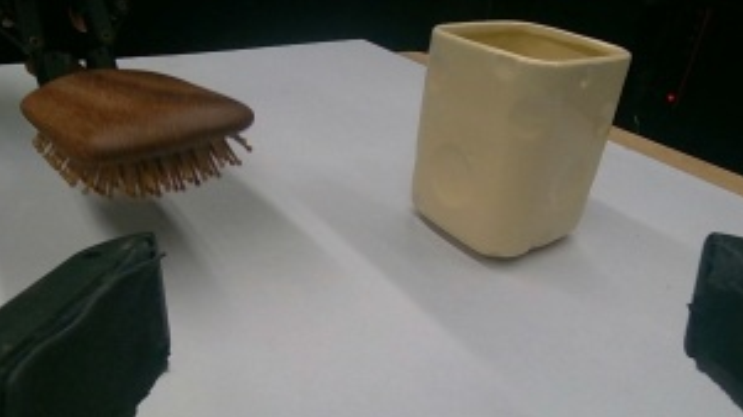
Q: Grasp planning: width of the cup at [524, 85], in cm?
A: 9.6
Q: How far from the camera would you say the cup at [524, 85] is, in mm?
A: 237
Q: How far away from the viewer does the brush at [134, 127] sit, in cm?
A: 24.1
